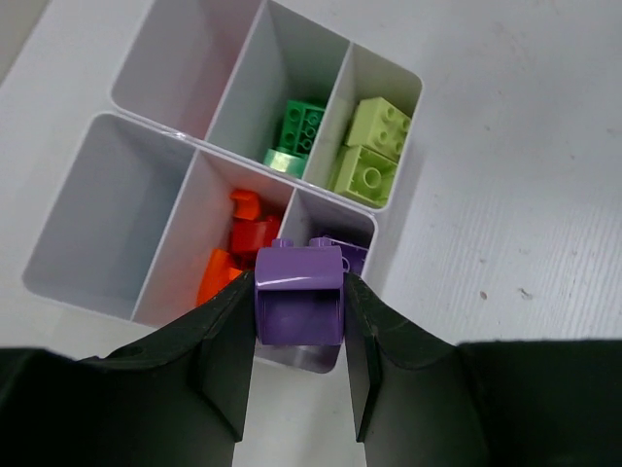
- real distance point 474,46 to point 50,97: 15 inches
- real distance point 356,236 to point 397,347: 7 inches
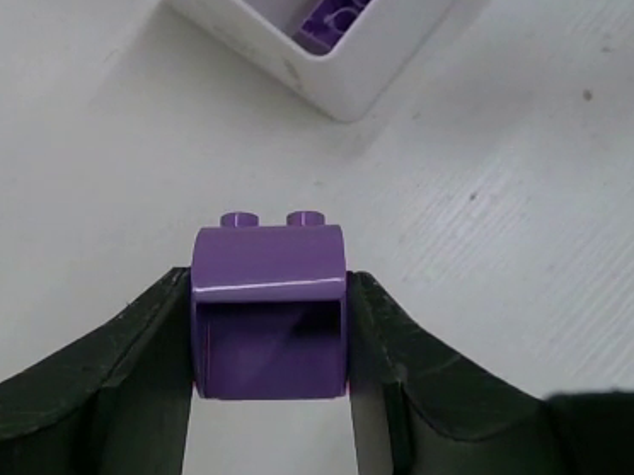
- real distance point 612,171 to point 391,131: 4 inches
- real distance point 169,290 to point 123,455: 2 inches
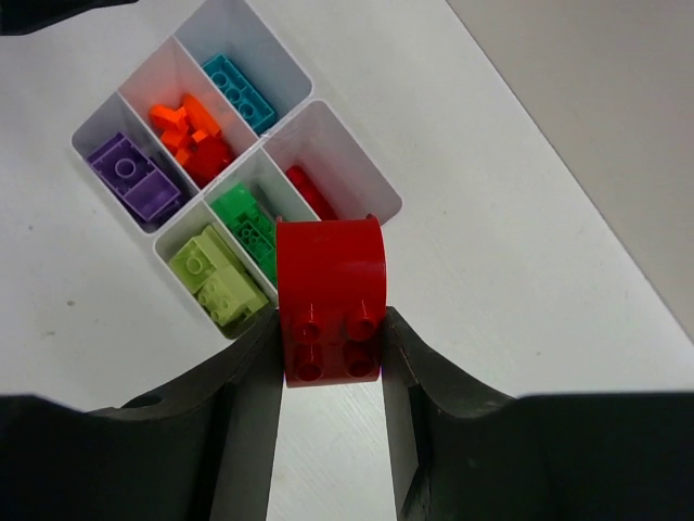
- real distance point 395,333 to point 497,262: 14 inches
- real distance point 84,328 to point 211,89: 9 inches
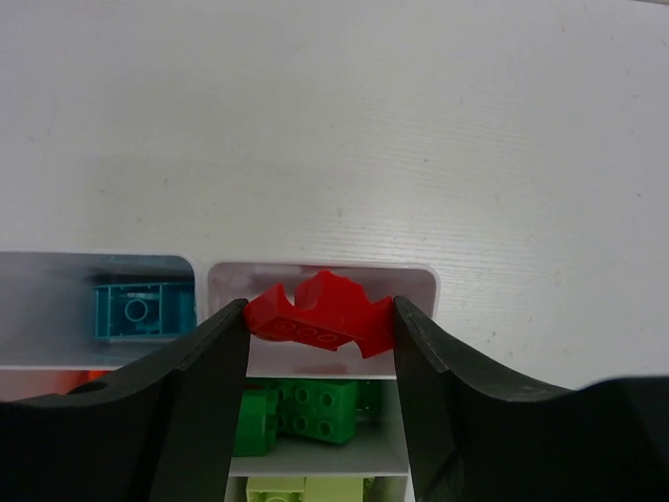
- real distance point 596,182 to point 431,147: 5 inches
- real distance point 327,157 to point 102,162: 6 inches
